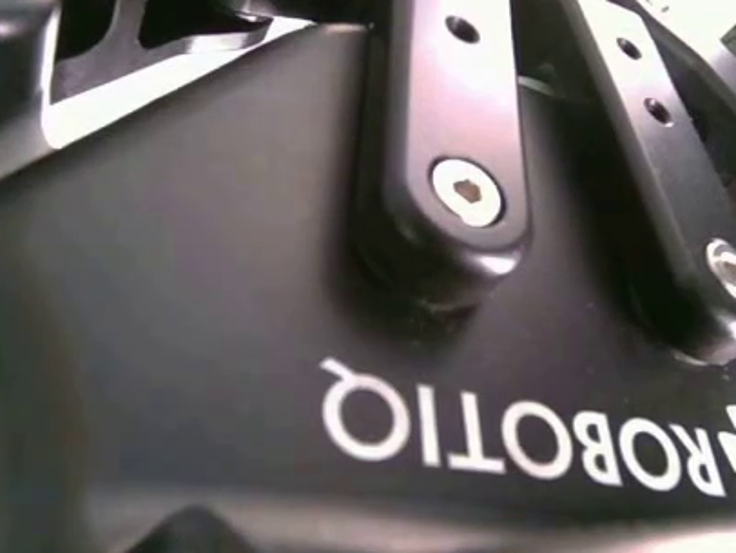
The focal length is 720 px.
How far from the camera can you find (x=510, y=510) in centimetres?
6.6

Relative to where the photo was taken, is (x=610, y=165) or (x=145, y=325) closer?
(x=145, y=325)

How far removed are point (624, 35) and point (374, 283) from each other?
0.069 meters

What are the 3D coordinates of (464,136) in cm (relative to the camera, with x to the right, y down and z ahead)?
(1.1, -1.6, 8.2)

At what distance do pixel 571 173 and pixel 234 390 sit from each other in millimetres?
58

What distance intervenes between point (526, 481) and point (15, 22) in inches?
2.60

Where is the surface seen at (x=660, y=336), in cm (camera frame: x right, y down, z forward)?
(3.6, 0.7, 8.5)

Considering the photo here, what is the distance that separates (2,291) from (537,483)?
0.168 feet

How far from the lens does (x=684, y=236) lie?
0.086 m

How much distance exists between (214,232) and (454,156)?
2.7 centimetres

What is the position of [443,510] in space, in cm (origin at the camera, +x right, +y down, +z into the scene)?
(0.7, 2.1, 6.4)

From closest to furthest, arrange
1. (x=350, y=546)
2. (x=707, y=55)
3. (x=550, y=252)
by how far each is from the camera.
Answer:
(x=350, y=546) → (x=550, y=252) → (x=707, y=55)

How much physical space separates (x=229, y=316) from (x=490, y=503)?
0.029 meters

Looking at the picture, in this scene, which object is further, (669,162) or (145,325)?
(669,162)

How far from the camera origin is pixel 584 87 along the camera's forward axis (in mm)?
105

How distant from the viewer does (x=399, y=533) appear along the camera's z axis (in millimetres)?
61

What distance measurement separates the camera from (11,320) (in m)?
0.063

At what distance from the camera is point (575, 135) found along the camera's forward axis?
0.103m

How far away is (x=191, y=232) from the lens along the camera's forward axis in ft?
0.233

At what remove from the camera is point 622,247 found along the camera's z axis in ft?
0.301

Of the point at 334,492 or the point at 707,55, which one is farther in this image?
the point at 707,55

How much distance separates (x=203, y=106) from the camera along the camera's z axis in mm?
81

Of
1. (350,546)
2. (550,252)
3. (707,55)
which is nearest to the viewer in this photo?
(350,546)
